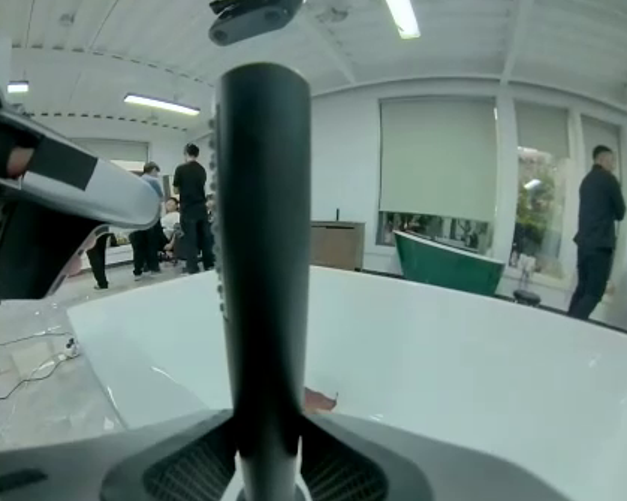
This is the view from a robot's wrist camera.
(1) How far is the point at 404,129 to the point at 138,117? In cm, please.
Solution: Straight line: 435.0 cm.
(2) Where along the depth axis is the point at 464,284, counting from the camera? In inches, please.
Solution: It's roughly 81.8 in from the lens.
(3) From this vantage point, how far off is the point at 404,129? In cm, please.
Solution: The point at 404,129 sits about 284.5 cm away.
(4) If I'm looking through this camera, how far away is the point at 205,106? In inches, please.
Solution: Its depth is about 131.0 in.
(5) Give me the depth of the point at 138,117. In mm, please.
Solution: Estimated at 3171 mm.
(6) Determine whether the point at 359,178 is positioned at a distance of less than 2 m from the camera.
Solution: no
